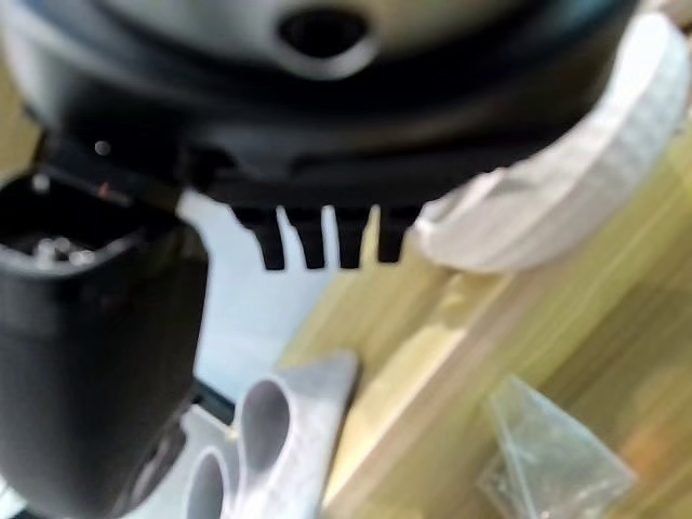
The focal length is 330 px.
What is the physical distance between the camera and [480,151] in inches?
2.19

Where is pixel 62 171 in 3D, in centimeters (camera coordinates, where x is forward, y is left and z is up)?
(6.4, 5.5, 2.0)

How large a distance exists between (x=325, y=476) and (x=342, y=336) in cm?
19.3

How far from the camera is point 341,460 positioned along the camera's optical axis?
0.192m

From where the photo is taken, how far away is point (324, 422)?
0.227m

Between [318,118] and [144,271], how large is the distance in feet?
0.172

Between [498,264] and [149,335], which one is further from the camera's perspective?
[498,264]

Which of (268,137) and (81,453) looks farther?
(81,453)

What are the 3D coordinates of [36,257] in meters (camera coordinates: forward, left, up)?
(0.065, 0.061, 0.002)

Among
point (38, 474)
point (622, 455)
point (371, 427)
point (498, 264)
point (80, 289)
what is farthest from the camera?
point (622, 455)

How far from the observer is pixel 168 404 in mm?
97

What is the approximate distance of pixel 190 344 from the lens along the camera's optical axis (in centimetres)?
9.6

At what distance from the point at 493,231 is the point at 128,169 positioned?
108 mm

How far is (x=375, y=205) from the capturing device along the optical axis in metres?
0.078

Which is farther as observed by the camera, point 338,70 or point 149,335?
point 149,335

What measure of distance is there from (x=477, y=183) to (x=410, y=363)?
99 mm

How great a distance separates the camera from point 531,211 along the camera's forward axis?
10.2 cm

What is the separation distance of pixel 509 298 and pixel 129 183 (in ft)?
0.431

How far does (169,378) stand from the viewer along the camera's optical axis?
9.3 cm

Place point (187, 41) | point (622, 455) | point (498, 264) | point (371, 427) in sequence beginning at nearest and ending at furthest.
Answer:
point (187, 41) → point (498, 264) → point (371, 427) → point (622, 455)

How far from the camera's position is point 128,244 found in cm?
6.9

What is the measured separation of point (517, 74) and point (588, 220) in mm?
78

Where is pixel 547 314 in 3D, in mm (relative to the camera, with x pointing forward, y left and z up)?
(310, -194, -42)
